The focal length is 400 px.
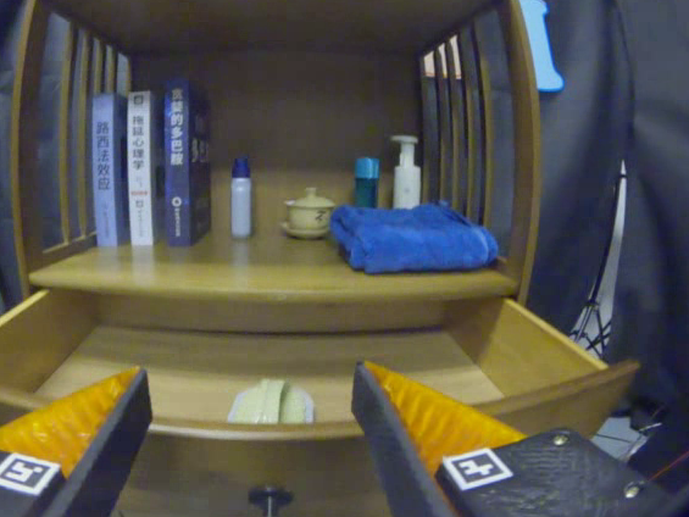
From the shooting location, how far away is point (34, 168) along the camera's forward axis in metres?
0.324

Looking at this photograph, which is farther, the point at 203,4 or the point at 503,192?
the point at 503,192

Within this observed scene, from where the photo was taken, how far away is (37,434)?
7.3 centimetres

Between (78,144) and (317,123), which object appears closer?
(78,144)

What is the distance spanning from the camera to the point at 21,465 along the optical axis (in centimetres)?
5.4

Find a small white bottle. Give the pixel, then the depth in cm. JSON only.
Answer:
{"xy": [239, 198], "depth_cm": 58.7}

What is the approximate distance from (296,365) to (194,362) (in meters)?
0.116

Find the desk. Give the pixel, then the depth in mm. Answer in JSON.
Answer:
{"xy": [199, 271], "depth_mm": 413}

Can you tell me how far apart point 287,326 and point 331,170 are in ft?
1.097

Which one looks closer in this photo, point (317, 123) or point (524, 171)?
point (524, 171)

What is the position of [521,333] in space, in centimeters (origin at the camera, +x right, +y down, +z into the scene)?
(18.7, 9.0, 38.0)

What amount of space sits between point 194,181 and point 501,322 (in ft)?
1.513

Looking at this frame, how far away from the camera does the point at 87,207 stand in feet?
1.509

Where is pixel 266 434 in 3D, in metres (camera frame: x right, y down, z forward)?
(-0.033, 0.099, 0.175)

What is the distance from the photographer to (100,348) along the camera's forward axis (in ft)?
1.325

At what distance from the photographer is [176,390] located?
1.167ft

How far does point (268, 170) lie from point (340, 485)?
59.2 cm

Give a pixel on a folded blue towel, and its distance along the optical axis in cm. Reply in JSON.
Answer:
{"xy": [412, 238], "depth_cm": 43.0}

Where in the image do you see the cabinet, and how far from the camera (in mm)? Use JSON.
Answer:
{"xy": [272, 135], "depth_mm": 656}

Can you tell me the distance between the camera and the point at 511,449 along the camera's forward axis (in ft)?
0.268

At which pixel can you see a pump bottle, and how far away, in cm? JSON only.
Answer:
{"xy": [405, 171], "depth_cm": 62.3}

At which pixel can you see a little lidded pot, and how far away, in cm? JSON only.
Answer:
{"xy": [309, 212], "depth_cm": 58.8}

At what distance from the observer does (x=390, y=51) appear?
0.626 m
